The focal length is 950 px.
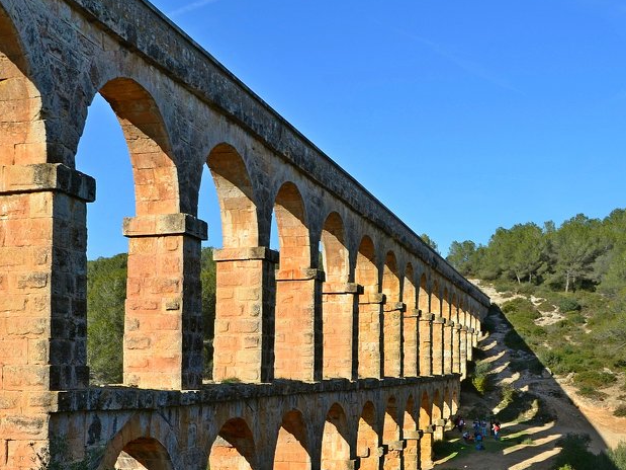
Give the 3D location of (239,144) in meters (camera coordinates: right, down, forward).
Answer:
(-0.97, -1.18, 12.35)

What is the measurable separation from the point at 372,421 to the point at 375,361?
1446mm

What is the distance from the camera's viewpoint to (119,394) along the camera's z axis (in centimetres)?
855

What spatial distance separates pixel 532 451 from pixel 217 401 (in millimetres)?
21941

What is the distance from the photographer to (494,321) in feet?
177

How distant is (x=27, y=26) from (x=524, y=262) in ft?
205

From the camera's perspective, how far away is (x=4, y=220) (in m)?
7.91

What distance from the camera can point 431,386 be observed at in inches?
1109

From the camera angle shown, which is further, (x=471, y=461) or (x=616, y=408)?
(x=616, y=408)

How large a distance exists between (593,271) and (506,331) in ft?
47.5

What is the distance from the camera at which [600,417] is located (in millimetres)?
35116

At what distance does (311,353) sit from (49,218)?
7.70 m

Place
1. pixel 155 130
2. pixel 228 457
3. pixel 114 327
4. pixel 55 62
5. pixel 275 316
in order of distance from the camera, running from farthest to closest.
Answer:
pixel 114 327, pixel 275 316, pixel 228 457, pixel 155 130, pixel 55 62

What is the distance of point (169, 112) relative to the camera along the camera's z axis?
33.4 feet

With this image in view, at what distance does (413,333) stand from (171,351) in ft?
53.6

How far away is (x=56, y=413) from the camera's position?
7.57 meters

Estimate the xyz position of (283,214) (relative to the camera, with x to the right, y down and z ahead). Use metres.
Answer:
(-0.48, -0.33, 15.37)

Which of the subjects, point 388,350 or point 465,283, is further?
point 465,283

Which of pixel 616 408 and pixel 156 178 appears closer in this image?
pixel 156 178

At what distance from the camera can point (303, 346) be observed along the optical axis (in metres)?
14.8

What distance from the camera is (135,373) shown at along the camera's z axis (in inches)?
404

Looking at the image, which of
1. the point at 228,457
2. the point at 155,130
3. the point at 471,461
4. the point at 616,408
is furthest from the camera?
the point at 616,408

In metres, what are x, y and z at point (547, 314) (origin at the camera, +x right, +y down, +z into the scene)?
(13.23, 4.54, 55.86)
